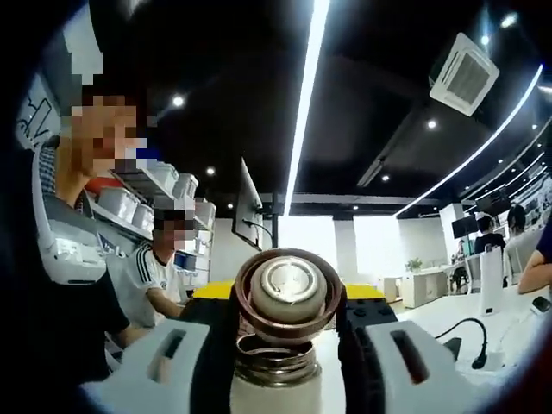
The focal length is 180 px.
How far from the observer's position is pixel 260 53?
1480 millimetres

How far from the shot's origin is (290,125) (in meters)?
2.47

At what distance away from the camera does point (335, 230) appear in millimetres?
4785

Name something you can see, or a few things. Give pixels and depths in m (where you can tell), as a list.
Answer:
- monitor [250,202]: 0.900 m
- round brown cup lid [285,294]

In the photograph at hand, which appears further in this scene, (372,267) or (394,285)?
(372,267)

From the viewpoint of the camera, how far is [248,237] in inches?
32.43

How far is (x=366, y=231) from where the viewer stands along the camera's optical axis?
4790 mm

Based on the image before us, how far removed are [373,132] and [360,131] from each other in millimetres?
208

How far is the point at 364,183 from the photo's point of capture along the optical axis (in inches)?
151.96

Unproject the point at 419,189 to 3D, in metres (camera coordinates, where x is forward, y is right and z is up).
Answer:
(3.920, 3.564, 0.305)

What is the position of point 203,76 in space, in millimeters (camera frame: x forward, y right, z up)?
(1657, -1010, 1510)

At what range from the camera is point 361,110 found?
214.9cm

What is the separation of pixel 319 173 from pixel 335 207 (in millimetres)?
1632

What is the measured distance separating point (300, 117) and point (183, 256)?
9.645 feet

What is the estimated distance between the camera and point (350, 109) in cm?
217.6

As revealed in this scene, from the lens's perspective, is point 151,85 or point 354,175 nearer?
point 151,85

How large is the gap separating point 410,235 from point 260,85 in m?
5.52
